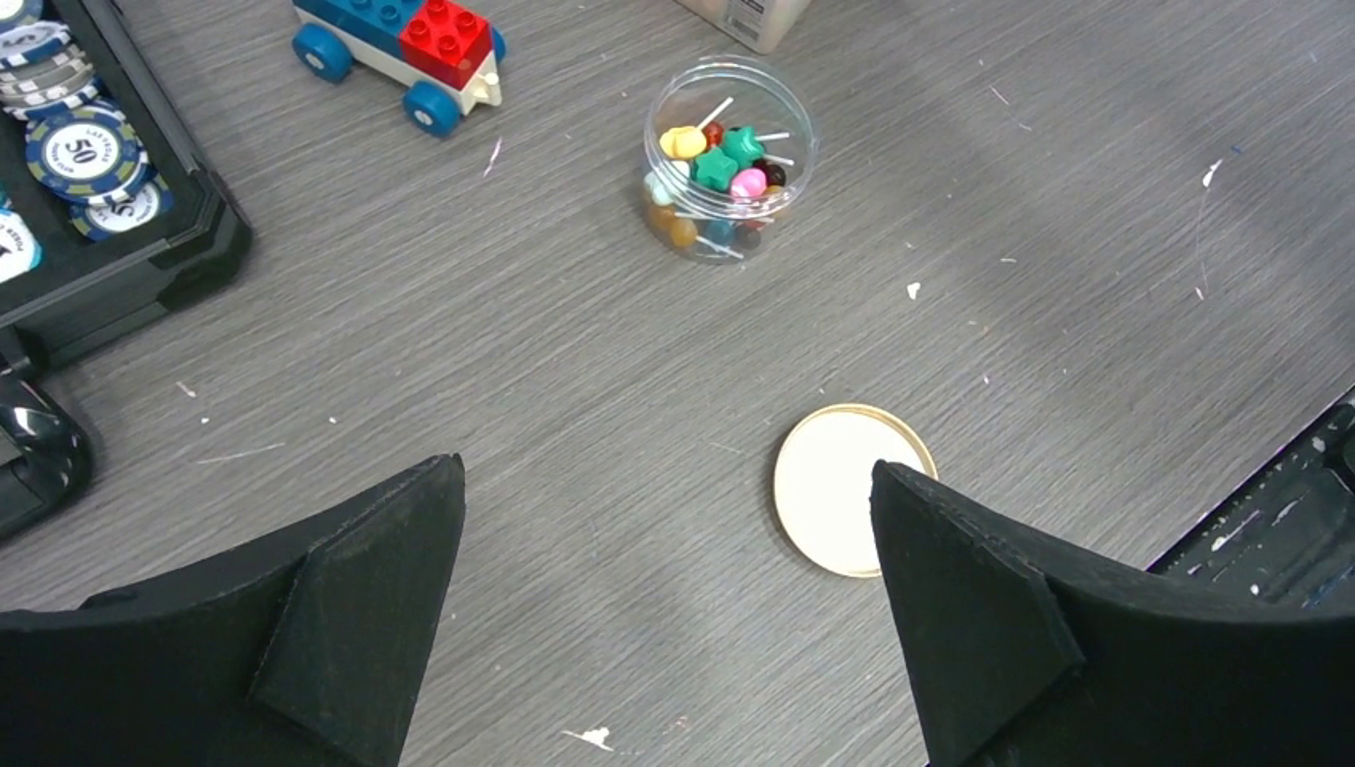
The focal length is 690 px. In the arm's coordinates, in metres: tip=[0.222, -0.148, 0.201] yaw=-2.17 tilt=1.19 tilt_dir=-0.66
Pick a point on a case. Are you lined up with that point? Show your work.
Case: at (106, 286)
Going straight down, the gripper lands at: (617, 546)
Error right in the image ≈ -0.214 m
Error up in the image ≈ 0.097 m
Image right, in the arm's axes = (cos(yaw), sin(yaw)) = (cos(-2.17), sin(-2.17)) = (-0.564, -0.826)
Image up, in the arm's axes = (-sin(yaw), cos(yaw)) = (0.826, -0.564)
Move = error right · image right + error up · image up = -0.214 · (-0.564, -0.826) + 0.097 · (0.826, -0.564) = (0.201, 0.122) m
New position = tip + move = (0.222, -0.148) + (0.201, 0.122) = (0.423, -0.026) m
Length of the move = √(0.201² + 0.122²) = 0.235 m
Lined up (within 0.02 m)? 0.235 ≥ 0.02, so no
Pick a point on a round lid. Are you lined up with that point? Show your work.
Round lid: at (849, 435)
Going straight down, the gripper lands at: (617, 546)
Error right in the image ≈ 0.116 m
Error up in the image ≈ 0.057 m
Image right, in the arm's axes = (cos(yaw), sin(yaw)) = (cos(-2.17), sin(-2.17)) = (-0.564, -0.826)
Image up, in the arm's axes = (-sin(yaw), cos(yaw)) = (0.826, -0.564)
Move = error right · image right + error up · image up = 0.116 · (-0.564, -0.826) + 0.057 · (0.826, -0.564) = (-0.018, -0.128) m
New position = tip + move = (0.222, -0.148) + (-0.018, -0.128) = (0.204, -0.276) m
Length of the move = √((-0.018)² + (-0.128)²) = 0.129 m
Lined up (within 0.02 m)? 0.129 ≥ 0.02, so no
